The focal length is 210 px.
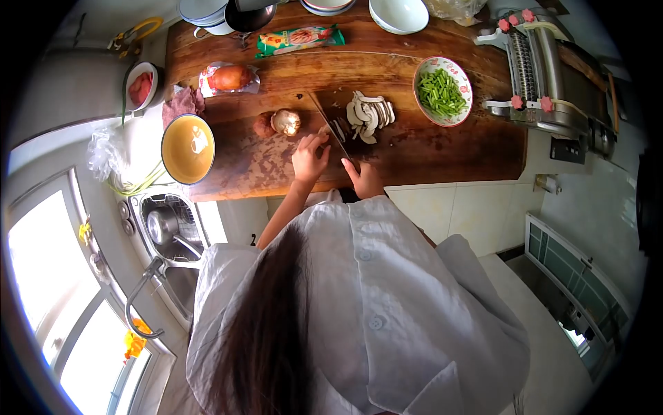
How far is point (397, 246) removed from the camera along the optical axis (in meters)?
0.21

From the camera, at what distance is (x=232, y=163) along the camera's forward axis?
505 mm

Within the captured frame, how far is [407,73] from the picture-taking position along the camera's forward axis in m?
0.44

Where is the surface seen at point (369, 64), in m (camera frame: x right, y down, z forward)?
(0.095, -0.336, 0.430)

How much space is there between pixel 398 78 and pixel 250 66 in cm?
35.8

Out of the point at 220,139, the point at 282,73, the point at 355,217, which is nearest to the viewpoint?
the point at 355,217

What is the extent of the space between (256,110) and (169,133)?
0.764 ft

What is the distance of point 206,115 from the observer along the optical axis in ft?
1.49

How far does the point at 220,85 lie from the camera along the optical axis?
15.09 inches

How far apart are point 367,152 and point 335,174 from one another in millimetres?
98

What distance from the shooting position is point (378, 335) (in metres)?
0.15

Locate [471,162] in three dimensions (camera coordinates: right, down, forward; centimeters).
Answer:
(43.5, -12.5, 53.9)

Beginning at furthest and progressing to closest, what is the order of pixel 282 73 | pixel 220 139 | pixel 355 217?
pixel 220 139, pixel 282 73, pixel 355 217

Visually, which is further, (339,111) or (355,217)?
(339,111)

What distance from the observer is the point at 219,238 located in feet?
2.12

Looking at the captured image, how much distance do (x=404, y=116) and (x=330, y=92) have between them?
7.60 inches

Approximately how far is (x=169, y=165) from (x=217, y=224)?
264 mm

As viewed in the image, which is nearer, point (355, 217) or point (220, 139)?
point (355, 217)

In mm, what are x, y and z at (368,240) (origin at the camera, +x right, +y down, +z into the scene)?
(45, 43, 238)

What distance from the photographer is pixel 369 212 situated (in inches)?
11.59

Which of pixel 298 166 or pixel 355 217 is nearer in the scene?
pixel 355 217

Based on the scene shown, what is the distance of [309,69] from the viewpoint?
432mm

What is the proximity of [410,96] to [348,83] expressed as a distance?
0.537ft
